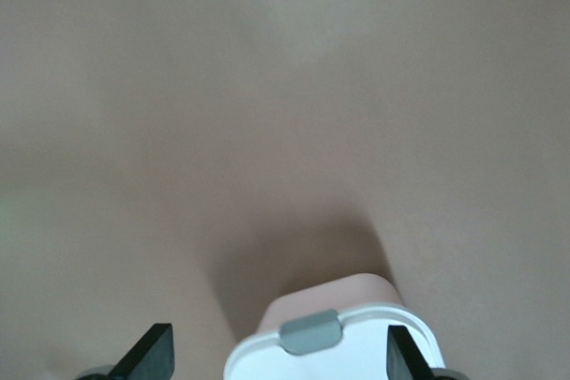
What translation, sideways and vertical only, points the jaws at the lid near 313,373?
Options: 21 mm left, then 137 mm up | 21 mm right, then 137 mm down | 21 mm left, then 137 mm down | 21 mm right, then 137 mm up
21 mm right, then 137 mm down
